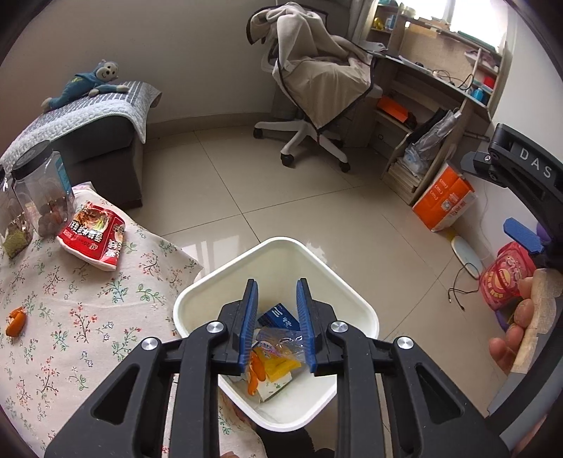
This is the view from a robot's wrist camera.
1. Is the blue box @ (278, 314) more in the foreground than the orange bag @ (443, 197)?
a: No b: Yes
b
2. Please tell me the depth of the office chair @ (301, 130) as seen from the camera.
a: 19.2 in b: 41.0 in
b
3. Is the spot at (413, 311) farther from the camera than the white trash bin @ (338, 285), or is it the other way around?
a: the white trash bin @ (338, 285) b: the spot at (413, 311)
b
4. So how far is the red snack bag @ (93, 236) from the office chair @ (301, 130)?
a: 18.7 in b: 27.9 in c: 41.4 in d: 61.6 in
c
5. Could you work out the distance between the orange bag @ (443, 197) and the blue box @ (278, 314)?
a: 17.4 in b: 37.9 in
b
6. What is the Euclidean distance between the white trash bin @ (338, 285) and the spot at (311, 234)?
a: 33.9 in b: 17.3 in
b
7. Check if the spot at (442, 132) is closer to camera than the red snack bag @ (93, 236).
a: Yes b: No
b
